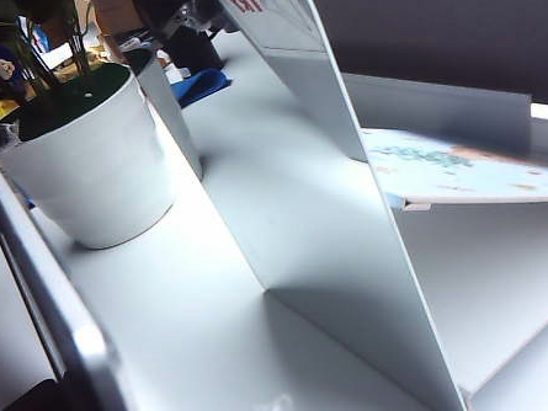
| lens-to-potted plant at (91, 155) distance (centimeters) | 48.1 |
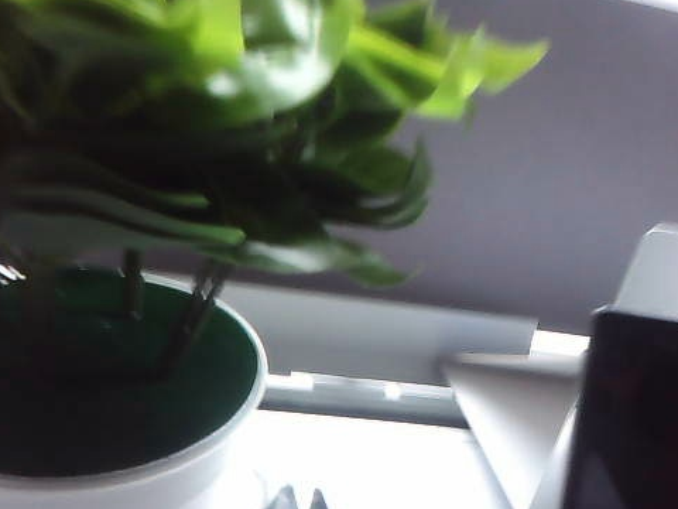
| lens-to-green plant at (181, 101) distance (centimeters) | 17.8 |
